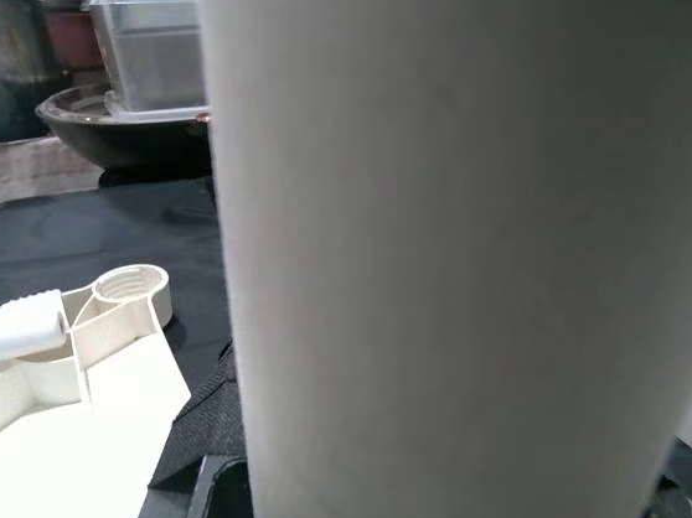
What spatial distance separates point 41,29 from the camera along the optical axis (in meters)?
0.85

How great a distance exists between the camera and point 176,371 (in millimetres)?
322

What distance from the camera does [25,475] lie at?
0.26 m

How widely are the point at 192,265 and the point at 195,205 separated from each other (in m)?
0.14

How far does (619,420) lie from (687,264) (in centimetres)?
1.8

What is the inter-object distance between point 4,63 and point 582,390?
1.03m

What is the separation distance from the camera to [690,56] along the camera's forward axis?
3.7cm

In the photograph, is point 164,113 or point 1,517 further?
point 164,113

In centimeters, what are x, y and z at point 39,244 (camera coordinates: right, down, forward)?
(-30.5, -1.4, 48.7)

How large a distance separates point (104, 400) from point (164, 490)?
0.911ft

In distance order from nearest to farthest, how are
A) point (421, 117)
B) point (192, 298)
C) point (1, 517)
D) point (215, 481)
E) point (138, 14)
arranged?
point (421, 117)
point (215, 481)
point (1, 517)
point (192, 298)
point (138, 14)

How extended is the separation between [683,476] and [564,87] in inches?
2.28

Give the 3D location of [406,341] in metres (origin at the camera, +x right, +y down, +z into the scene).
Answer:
(0.006, 0.008, 0.047)

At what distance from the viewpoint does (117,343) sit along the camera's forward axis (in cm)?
34.0

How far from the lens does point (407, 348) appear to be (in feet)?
0.15

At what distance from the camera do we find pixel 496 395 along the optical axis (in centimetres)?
4.9

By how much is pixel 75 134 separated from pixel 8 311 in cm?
42.1

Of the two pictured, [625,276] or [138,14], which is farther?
[138,14]

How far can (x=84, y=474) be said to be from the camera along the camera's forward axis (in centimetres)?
25.8

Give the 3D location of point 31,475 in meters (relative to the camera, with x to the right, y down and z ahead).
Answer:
(-0.166, 0.114, 0.260)

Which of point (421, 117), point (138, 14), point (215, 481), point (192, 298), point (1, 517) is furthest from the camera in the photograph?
point (138, 14)

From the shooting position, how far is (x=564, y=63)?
0.120 feet

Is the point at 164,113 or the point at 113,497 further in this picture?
the point at 164,113
